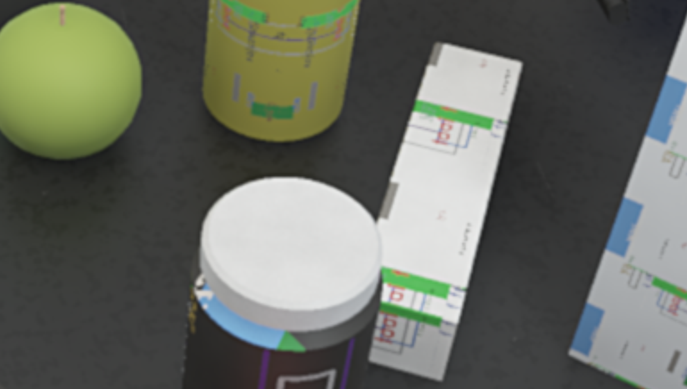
the jar at (x=284, y=2) camera range:
27 in
pixel (x=154, y=259) camera range:
27 in
pixel (x=386, y=95) camera range:
32 in
pixel (x=489, y=147) camera range:
28 in
